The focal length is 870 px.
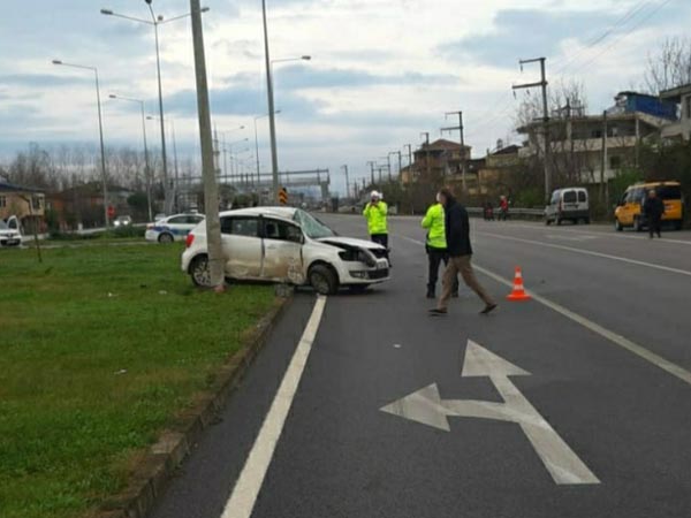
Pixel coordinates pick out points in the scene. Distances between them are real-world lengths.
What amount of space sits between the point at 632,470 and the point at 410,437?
1.62 meters

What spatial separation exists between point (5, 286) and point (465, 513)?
17338 mm

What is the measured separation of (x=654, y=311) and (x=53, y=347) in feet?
27.0

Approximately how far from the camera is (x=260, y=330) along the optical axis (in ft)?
37.0

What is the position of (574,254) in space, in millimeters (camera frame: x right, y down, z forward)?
(6394, -113, 24362)

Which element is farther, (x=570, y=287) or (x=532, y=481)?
(x=570, y=287)

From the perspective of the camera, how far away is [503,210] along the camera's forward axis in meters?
66.4

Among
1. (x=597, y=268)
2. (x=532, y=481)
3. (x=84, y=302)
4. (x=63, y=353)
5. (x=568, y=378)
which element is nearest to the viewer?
(x=532, y=481)

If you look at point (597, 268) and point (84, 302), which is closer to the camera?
point (84, 302)

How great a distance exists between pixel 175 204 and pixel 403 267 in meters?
52.0

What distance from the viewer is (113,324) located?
12.3 m

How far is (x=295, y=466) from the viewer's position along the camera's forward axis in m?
5.77

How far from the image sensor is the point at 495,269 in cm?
2071

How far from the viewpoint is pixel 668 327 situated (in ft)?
36.3

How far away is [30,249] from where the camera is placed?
4178 centimetres

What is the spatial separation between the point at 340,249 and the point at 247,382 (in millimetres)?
7917

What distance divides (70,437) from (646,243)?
25.4 metres

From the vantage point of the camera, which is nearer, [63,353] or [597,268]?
[63,353]

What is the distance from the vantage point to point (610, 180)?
187 feet

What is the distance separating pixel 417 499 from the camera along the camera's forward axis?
16.7 feet

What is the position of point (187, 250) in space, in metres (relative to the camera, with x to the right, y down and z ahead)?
(-3.27, -0.18, 17.99)

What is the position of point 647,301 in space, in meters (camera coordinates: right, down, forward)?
(4.76, 0.66, 13.72)

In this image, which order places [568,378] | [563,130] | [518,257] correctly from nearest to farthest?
[568,378], [518,257], [563,130]
